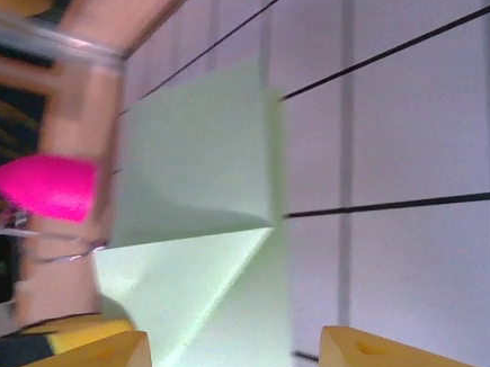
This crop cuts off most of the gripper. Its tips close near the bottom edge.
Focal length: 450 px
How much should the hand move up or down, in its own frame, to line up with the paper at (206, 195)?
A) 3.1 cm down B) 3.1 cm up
A
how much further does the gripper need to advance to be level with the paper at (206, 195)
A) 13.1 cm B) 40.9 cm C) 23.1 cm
A
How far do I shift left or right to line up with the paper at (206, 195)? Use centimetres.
1.1 cm left
